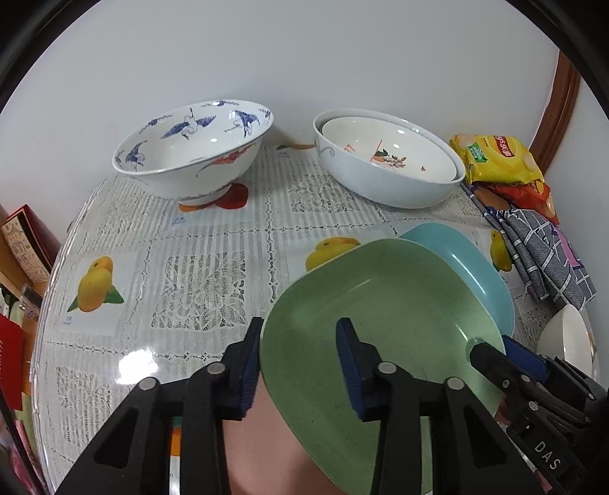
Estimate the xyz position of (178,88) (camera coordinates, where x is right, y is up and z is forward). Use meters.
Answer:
(-0.169, 0.245, 0.223)

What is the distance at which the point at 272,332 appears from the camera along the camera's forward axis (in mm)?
109

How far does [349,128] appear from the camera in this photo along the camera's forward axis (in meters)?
0.290

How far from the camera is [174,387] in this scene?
6.8 centimetres

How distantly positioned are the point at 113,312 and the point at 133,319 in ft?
0.087

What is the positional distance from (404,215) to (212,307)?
0.221 metres

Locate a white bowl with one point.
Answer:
[567,339]

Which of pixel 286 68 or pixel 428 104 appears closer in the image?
pixel 286 68

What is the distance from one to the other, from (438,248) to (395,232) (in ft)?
0.161

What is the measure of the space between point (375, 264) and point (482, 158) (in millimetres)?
325

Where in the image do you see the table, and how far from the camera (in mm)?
[190,286], 183 mm

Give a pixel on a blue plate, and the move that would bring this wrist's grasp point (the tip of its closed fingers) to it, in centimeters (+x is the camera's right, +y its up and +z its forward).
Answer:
[468,259], offset (17.0, 4.1, 6.2)

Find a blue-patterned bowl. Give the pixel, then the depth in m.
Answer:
(194,149), 0.264 m

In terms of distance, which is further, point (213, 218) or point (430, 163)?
point (430, 163)

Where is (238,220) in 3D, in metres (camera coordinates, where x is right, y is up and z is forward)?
(-0.062, 0.045, 0.228)

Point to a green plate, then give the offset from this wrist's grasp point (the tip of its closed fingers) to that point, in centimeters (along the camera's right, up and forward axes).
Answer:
[381,328], offset (5.0, -0.4, 0.4)

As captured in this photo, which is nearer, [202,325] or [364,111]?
[202,325]

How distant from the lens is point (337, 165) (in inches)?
8.51

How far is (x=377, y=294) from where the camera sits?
14.1 cm

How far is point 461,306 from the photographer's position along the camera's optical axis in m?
0.129

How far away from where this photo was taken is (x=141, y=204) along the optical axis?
9.35 inches

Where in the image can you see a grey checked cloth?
(541, 255)

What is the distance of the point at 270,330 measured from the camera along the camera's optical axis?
4.24 inches
